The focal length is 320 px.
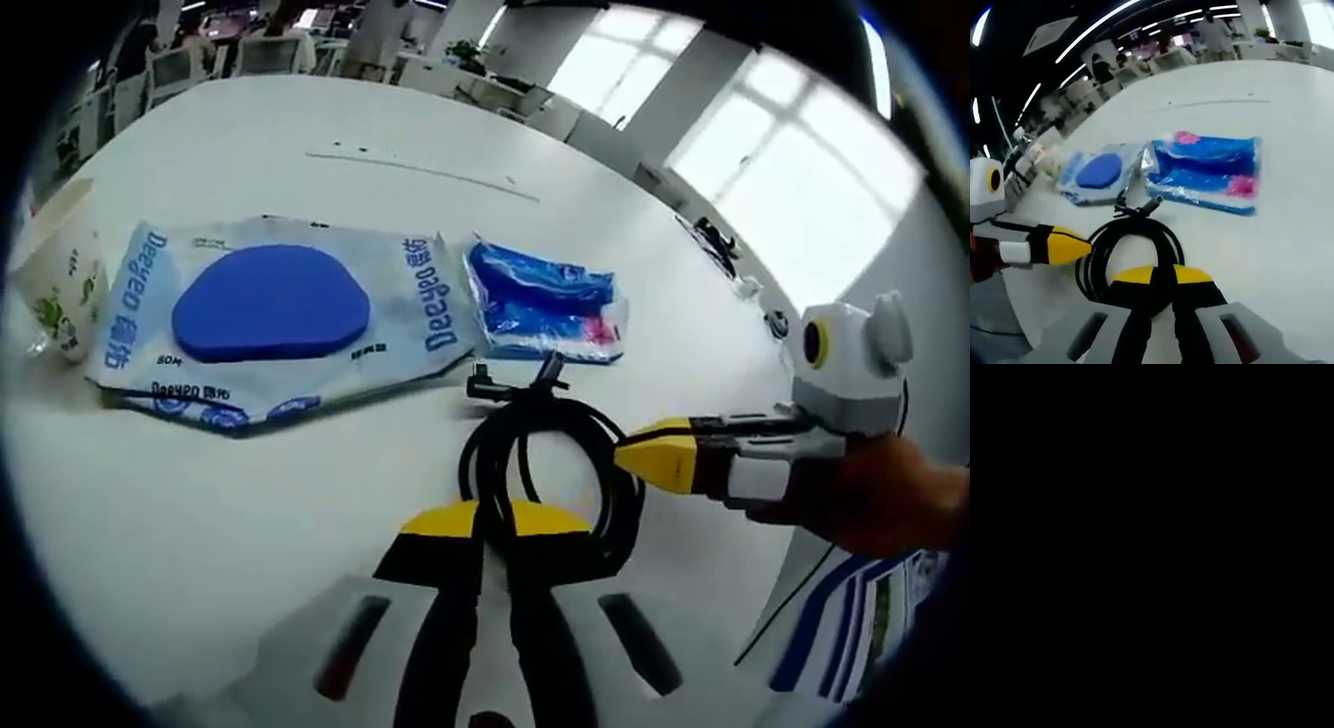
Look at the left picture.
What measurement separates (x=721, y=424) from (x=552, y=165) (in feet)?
1.923

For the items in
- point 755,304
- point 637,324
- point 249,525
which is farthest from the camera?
point 755,304

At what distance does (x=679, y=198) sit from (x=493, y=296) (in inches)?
97.87

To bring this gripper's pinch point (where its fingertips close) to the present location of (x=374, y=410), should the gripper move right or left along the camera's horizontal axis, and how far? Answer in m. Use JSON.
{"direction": "left", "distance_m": 0.053}

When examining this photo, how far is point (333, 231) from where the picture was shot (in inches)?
6.88

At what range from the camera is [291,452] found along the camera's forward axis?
0.112m

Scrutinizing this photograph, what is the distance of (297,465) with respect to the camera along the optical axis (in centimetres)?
11.1

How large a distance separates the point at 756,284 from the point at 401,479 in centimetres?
161.6

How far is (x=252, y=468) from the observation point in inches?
3.92

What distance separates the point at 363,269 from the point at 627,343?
0.748ft

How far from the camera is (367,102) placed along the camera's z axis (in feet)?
1.344

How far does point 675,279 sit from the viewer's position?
48.5 centimetres

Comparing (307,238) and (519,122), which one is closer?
(307,238)

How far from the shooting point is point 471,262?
0.617ft

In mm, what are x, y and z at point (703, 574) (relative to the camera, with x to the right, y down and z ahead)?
(160, 163, 164)

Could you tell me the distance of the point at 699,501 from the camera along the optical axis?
0.671 ft

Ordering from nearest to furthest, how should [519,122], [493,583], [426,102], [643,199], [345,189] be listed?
[493,583], [345,189], [426,102], [643,199], [519,122]

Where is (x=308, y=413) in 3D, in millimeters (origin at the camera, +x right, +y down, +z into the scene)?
(-82, 23, 124)

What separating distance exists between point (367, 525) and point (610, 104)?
151.14 inches

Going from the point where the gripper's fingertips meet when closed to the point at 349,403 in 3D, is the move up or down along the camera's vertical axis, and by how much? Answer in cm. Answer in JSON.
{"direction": "up", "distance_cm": 3.0}

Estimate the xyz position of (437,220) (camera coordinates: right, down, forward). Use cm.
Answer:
(-4.8, -11.9, 25.2)

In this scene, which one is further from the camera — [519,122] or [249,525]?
[519,122]

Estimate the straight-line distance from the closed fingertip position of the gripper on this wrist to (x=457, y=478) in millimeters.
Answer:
23

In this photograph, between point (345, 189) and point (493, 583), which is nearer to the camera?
point (493, 583)

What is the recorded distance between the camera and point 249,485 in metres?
0.095

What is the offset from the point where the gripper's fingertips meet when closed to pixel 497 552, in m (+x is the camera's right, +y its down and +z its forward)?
(0.004, 0.037, 0.003)
